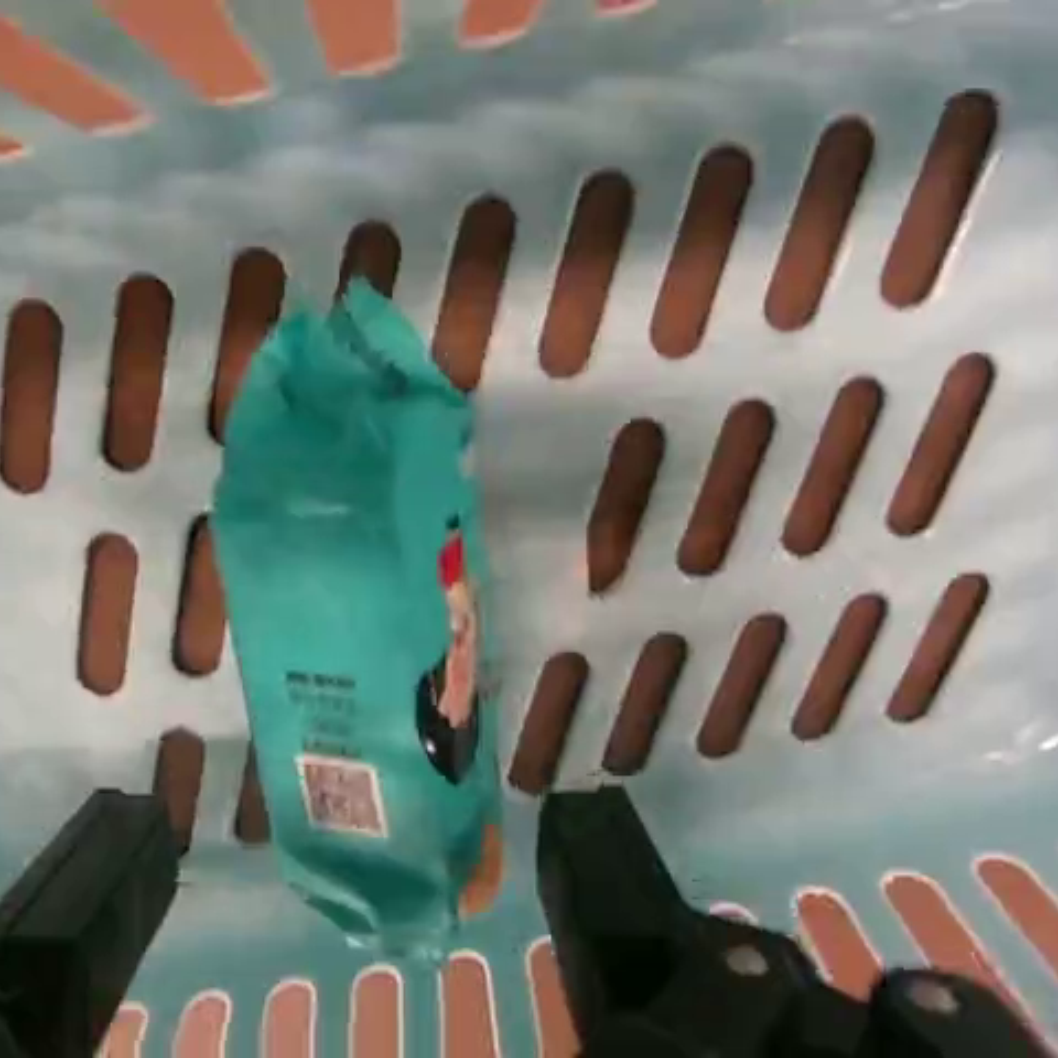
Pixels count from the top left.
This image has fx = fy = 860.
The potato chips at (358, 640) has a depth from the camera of 134 millimeters.
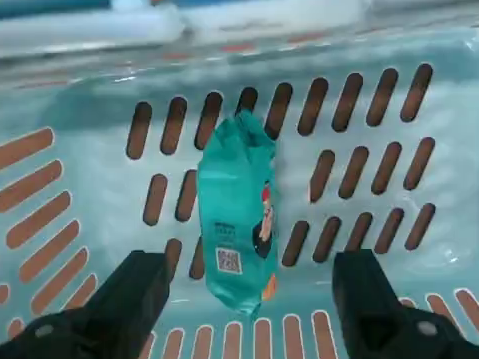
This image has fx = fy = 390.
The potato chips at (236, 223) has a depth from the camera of 210 millimeters.
